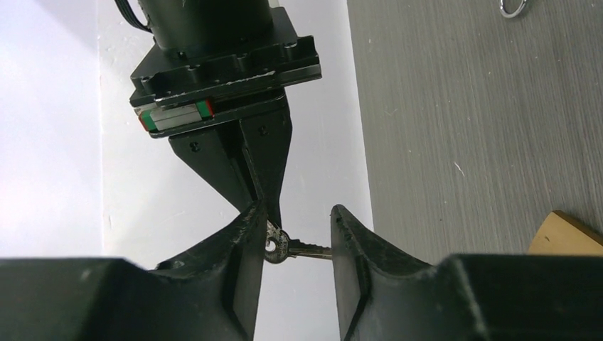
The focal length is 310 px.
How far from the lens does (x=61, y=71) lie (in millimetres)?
666

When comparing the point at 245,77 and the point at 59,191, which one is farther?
the point at 59,191

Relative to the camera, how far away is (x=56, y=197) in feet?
2.116

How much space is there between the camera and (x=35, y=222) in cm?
63.8

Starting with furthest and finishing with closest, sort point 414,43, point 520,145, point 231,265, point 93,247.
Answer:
1. point 93,247
2. point 414,43
3. point 520,145
4. point 231,265

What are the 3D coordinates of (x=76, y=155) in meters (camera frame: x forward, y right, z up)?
(0.656, -0.484, 0.037)

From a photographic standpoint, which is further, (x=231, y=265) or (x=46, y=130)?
(x=46, y=130)

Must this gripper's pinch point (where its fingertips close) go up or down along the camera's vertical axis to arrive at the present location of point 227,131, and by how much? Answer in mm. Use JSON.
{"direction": "up", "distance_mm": 36}

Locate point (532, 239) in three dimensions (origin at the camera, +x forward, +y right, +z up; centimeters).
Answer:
(25.3, 19.3, -5.6)

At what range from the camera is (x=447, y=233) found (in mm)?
405

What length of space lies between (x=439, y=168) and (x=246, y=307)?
38.0 centimetres

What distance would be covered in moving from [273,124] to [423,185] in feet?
1.247

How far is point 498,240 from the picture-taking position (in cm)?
31.6

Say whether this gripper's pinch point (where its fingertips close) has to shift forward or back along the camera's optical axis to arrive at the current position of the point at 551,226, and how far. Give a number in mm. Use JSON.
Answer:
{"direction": "forward", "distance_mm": 88}

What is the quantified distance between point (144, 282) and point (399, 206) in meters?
0.544

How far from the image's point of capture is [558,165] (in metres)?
0.244

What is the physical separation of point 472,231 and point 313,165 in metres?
0.398

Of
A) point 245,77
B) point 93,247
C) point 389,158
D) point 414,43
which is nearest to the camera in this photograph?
point 245,77

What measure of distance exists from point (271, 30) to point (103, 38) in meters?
0.731

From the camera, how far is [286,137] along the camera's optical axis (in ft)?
0.452

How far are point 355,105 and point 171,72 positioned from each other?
0.642 m

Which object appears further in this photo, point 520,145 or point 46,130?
point 46,130

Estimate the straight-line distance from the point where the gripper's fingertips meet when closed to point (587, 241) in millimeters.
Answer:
216

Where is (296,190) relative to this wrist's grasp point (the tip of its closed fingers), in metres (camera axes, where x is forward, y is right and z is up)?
(0.547, -0.007, -0.022)

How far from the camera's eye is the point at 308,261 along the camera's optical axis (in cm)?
68.5

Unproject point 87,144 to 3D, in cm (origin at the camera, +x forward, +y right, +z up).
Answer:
(65.9, -46.4, 6.0)

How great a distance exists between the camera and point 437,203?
1.391 feet
